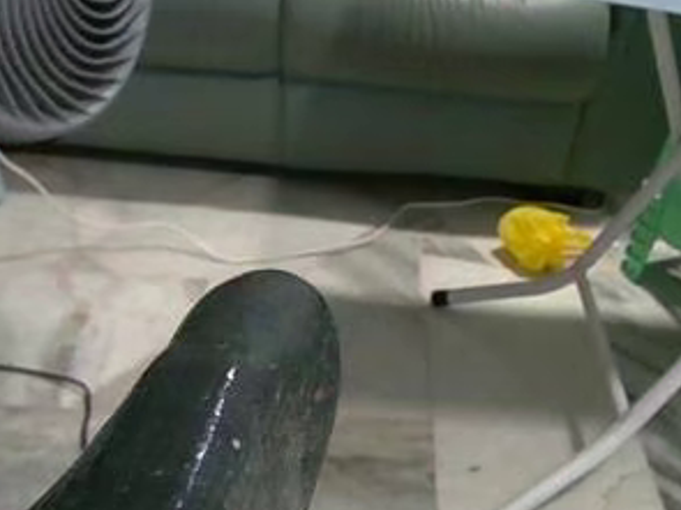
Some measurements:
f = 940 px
point (248, 490) distance from viewpoint:
0.07 m.
point (3, 414) distance from lens:
1.21 m.
point (72, 384) observed depth:
1.27 m.
